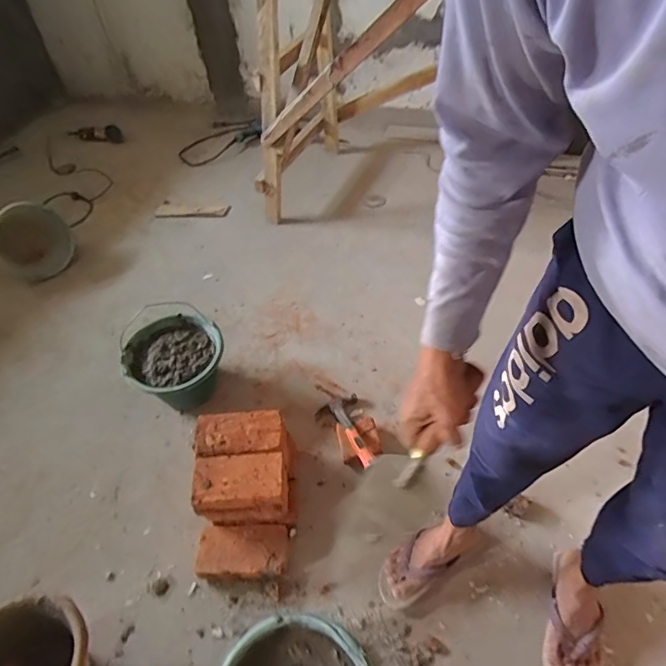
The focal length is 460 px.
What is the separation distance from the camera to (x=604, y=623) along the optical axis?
0.92 meters

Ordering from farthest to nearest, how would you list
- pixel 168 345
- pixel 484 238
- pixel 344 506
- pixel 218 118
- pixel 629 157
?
pixel 218 118, pixel 168 345, pixel 344 506, pixel 484 238, pixel 629 157

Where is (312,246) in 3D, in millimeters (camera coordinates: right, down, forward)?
(-75, -323, 1710)

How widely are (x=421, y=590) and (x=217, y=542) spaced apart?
445 mm

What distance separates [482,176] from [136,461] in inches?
43.35

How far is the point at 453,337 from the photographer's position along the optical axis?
1.546ft

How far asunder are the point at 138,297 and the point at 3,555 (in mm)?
829

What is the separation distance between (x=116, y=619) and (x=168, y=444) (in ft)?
1.28

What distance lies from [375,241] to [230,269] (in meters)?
0.54

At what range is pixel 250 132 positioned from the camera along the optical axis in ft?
7.35

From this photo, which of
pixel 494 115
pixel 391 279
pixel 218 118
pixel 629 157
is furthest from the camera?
pixel 218 118

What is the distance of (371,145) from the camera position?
2239mm

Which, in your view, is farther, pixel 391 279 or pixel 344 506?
pixel 391 279

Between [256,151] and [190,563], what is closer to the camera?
[190,563]

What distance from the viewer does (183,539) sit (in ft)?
3.46

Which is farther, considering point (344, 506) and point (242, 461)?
point (344, 506)

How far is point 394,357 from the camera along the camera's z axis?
4.509ft

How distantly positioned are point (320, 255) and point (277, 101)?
0.54 m

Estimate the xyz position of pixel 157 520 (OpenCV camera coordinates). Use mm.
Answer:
(-416, 444, 1093)

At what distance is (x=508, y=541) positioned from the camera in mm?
1021

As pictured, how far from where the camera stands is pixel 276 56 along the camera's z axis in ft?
4.96

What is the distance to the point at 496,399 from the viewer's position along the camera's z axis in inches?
26.57

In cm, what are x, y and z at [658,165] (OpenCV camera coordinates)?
(15.9, -8.2, 22.5)
